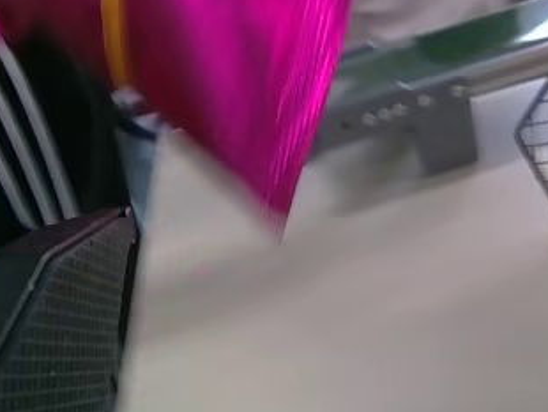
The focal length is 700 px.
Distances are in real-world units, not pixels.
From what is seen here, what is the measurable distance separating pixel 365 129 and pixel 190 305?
0.16 metres

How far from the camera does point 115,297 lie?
0.301 feet

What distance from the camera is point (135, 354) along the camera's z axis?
41.4cm

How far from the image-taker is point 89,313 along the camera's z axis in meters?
0.08

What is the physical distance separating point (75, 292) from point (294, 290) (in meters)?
0.34

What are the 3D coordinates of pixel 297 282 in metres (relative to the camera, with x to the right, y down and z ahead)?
(0.015, 0.046, 0.424)

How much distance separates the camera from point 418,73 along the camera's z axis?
46.4 cm

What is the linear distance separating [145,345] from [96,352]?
34.5 centimetres

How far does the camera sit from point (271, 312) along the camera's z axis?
0.41 meters

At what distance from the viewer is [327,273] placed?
421 millimetres

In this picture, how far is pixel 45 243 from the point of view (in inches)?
3.20

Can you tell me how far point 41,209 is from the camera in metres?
0.83

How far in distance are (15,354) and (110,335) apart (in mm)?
25

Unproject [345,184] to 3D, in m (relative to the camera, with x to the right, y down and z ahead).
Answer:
(0.051, -0.015, 0.495)

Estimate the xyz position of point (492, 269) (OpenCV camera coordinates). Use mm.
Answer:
(119, 34, 375)

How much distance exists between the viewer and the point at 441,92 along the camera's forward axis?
1.509ft
